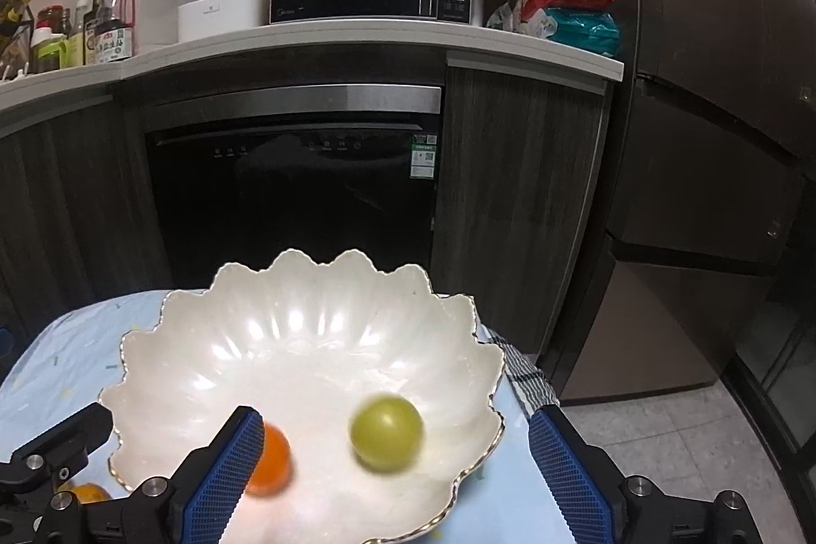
Query: please estimate depth for the white scalloped bowl
I need it in cm. Use a full sentence.
Result: The range from the camera to the white scalloped bowl is 33.7 centimetres.
Query: Let's figure out how wide the green fruit is. I need it in cm. Use a full sentence.
Result: Measured across, the green fruit comes to 4.5 centimetres.
Query: Looking at this photo, what's the depth of the green fruit? I need it in cm. Use a full sentence.
Result: Looking through the camera, the green fruit is about 21.2 centimetres away.
